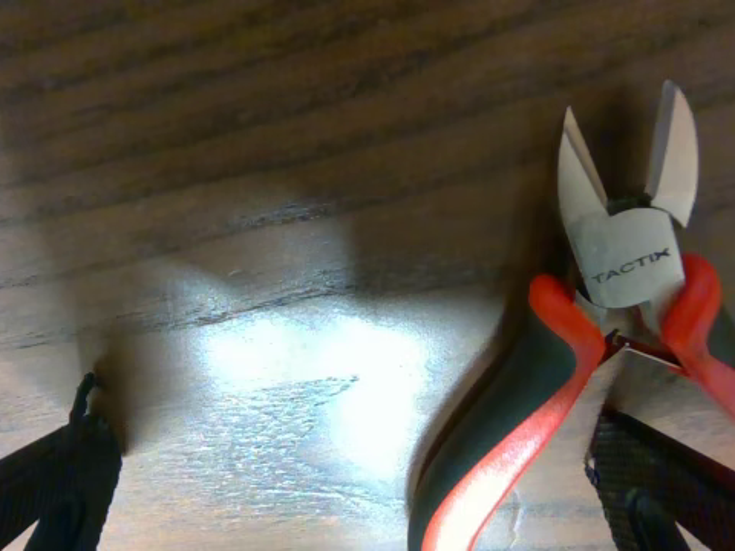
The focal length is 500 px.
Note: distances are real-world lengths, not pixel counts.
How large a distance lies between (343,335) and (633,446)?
0.171 ft

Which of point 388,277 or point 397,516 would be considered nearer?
point 388,277

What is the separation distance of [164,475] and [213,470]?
0.01 metres

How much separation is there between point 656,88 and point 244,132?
55mm

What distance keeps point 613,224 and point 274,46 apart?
0.161ft

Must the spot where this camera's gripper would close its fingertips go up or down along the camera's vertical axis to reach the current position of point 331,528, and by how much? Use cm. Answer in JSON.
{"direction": "down", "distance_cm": 2.2}

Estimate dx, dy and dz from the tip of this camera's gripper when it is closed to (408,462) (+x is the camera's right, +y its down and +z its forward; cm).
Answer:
(1.2, 0.3, 0.5)

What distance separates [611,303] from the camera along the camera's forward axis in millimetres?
71

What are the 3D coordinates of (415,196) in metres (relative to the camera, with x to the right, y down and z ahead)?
(0.007, -0.011, 0.072)

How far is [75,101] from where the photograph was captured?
2.54 inches

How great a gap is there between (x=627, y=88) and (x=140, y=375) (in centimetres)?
8.9

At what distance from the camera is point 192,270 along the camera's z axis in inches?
3.05

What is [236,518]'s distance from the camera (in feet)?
0.35

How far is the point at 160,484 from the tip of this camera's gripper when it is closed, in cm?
4.2

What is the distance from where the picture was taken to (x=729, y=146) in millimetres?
70

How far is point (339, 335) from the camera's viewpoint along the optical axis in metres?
0.08

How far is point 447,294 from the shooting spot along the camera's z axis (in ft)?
0.26

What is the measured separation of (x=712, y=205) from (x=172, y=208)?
0.08 m

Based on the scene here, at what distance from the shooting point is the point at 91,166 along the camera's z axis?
69mm

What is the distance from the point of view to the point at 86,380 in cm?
8.7

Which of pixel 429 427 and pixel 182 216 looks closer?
pixel 182 216

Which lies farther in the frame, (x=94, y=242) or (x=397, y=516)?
(x=397, y=516)

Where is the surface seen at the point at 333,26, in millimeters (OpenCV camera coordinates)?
(-4, -31, 61)

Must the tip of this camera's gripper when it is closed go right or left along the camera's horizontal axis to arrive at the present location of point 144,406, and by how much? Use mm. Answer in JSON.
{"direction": "left", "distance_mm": 38}

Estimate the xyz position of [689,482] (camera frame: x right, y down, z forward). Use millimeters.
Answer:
(46, 30, 72)
